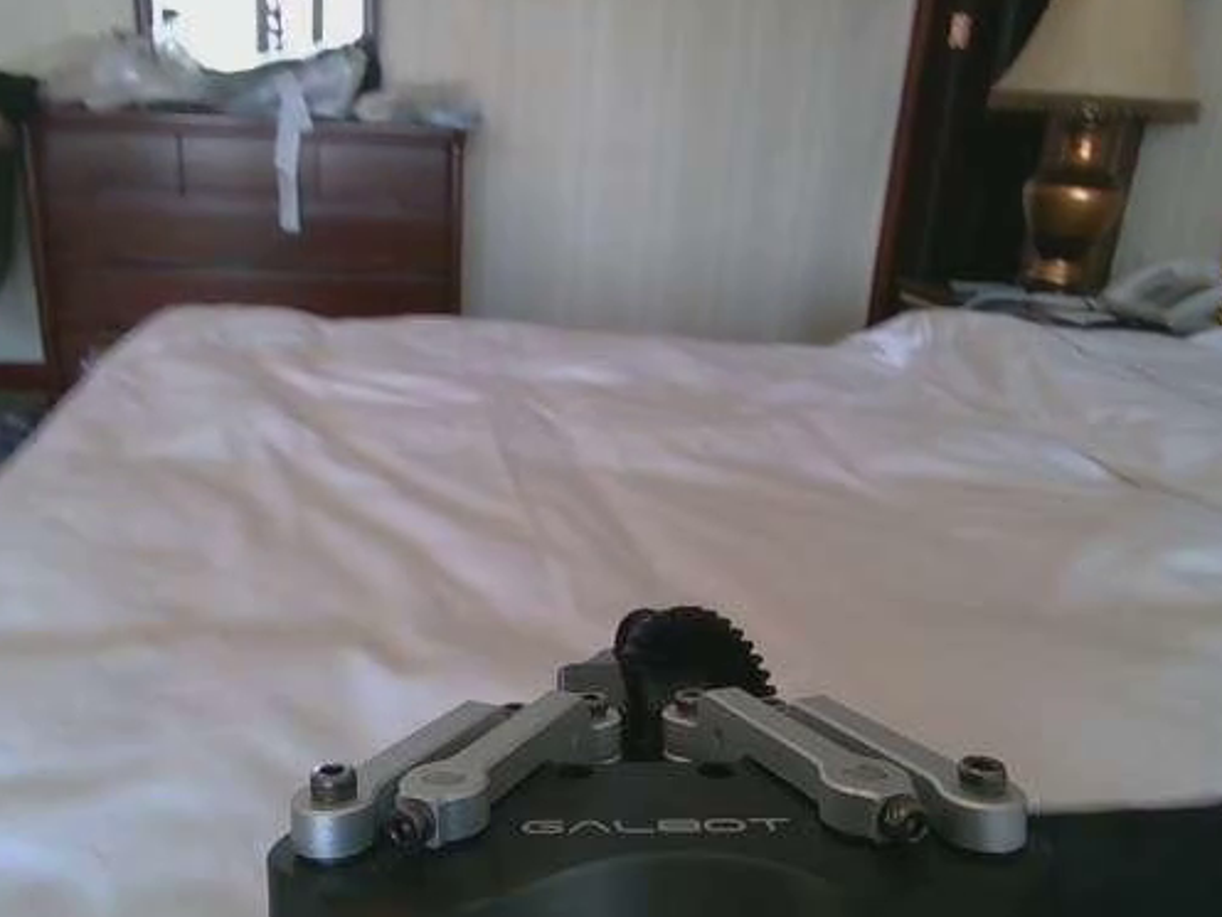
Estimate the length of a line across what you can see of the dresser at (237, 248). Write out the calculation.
True span ~ 114.2 cm
Endpoints: (35, 248), (459, 248)
Apparent span = 459 - 35 = 424 px
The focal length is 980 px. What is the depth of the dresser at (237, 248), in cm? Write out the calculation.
Distance from the camera = focal length * true span / apparent span = 980 * 114.2 / 424 = 264.0 cm
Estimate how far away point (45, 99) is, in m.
2.496
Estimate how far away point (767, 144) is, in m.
3.347
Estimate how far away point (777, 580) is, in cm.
67.5
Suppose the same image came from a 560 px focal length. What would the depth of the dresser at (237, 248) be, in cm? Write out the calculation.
Distance from the camera = focal length * true span / apparent span = 560 * 114.2 / 424 = 150.8 cm
